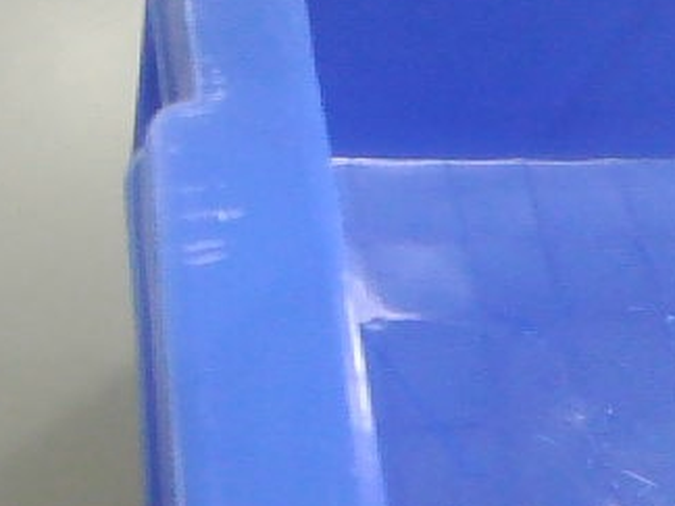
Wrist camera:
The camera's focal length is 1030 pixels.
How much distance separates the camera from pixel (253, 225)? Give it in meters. Around 0.105 meters.
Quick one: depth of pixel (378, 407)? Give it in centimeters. The camera is 34.8 centimeters from pixel (378, 407).
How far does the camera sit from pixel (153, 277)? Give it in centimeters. About 10.2 centimeters.
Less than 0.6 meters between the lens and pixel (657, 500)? yes
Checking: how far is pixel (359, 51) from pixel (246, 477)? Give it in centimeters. Roughly 21.3 centimeters in a straight line.
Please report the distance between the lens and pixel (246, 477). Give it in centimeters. Close to 9.3 centimeters.
